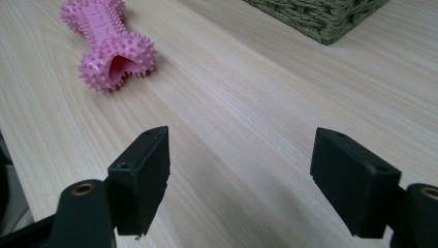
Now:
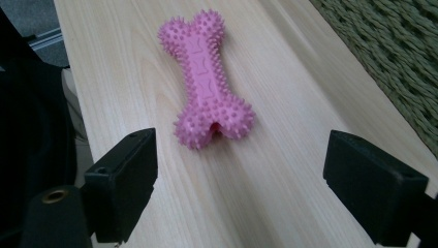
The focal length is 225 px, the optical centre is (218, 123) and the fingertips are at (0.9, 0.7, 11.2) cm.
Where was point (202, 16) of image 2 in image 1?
out of view
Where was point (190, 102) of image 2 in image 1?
[92, 48]
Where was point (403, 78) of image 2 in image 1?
out of view
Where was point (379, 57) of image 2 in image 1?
out of view
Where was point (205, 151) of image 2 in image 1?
[119, 94]
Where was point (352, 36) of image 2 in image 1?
out of view
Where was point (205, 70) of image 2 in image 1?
[102, 23]
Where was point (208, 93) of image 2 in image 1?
[106, 36]
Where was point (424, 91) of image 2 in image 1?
out of view
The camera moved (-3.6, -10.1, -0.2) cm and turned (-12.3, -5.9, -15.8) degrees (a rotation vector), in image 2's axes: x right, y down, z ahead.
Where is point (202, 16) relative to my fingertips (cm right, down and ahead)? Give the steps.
In image 1: out of view, so can't triangulate
Estimated depth ≈ 19.0 cm
Right of the camera = (x - centre x) * depth / focal length = (202 - 218) * 19.0 / 225 = -1.4 cm
Down from the camera = (y - centre y) * depth / focal length = (16 - 123) * 19.0 / 225 = -9.0 cm
Offset = (right, down, depth) - fingertips = (-1.4, -9.0, 19.0) - (0.9, 0.7, 11.2) = (-2.3, -9.7, 7.8) cm
Between the fingers? no
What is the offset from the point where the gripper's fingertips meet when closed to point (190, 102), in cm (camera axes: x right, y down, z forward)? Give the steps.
In image 1: (92, 48)
Lens distortion: small
Without the rotation = (92, 48) rotated by (12.3, 5.9, 15.8) degrees = (141, -37)
Disparity in y = -37 - 102 = -139 px
Pixels from centre = -37 - 123 = -160 px
Depth = (focal length * move down - pixels from centre * move ahead) / disparity = (225 * (-10.1) - (-160) * (-0.2)) / (-139) = (-2272.5 - 32) / (-139) = -2304.5 / (-139) = 16.6 cm
Right of the camera = (x - centre x) * depth / focal length = (190 - 218) * 16.6 / 225 = -2.1 cm
Down from the camera = (y - centre y) * depth / focal length = (102 - 123) * 16.6 / 225 = -1.5 cm
Offset = (right, down, depth) - fingertips = (-2.1, -1.5, 16.6) - (0.9, 0.7, 11.2) = (-3.0, -2.2, 5.4) cm
Between the fingers? no
